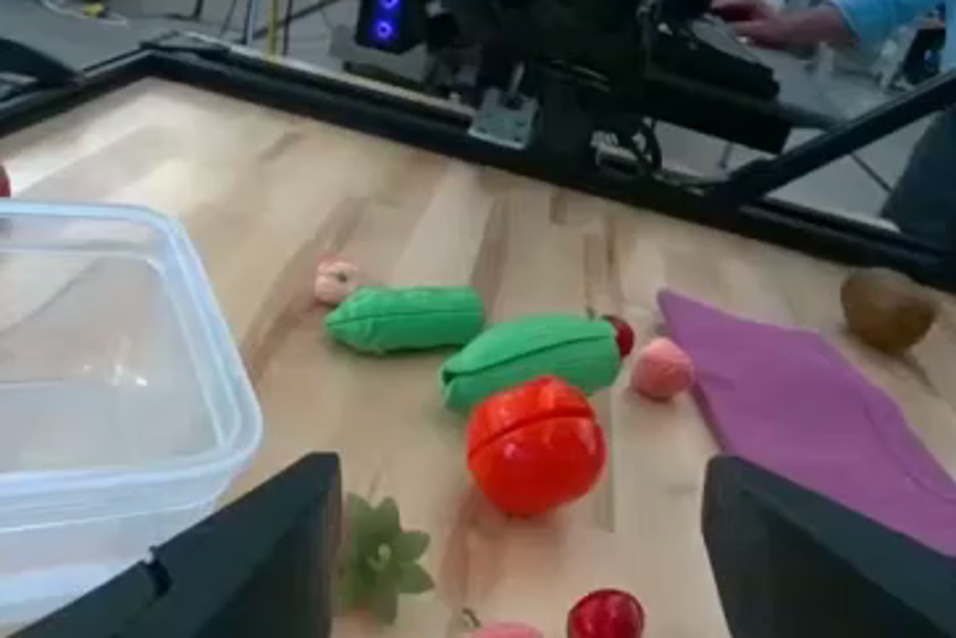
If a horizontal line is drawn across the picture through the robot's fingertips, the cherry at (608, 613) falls below it.
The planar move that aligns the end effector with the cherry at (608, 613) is 3.8 centimetres right and 11.3 centimetres down.
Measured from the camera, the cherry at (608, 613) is 26.2 centimetres away.
